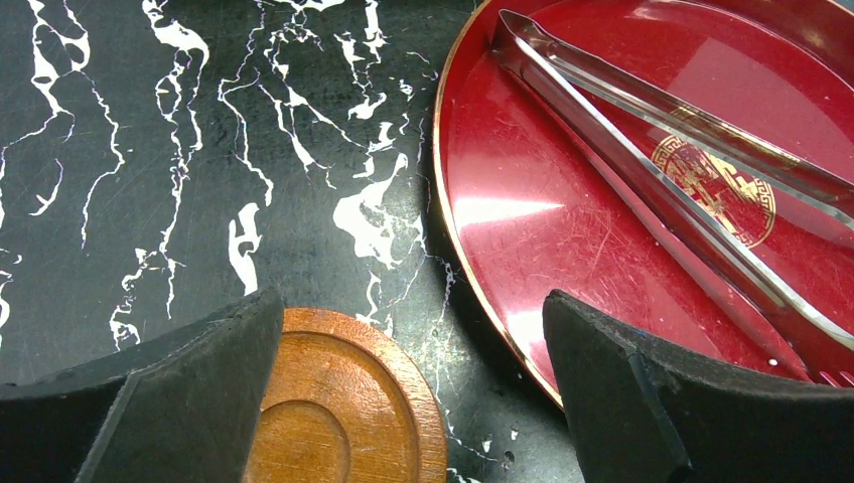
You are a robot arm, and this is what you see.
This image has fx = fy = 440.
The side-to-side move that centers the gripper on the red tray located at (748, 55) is 8.2 in to the right.
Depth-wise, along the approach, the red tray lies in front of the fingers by 7.1 in.
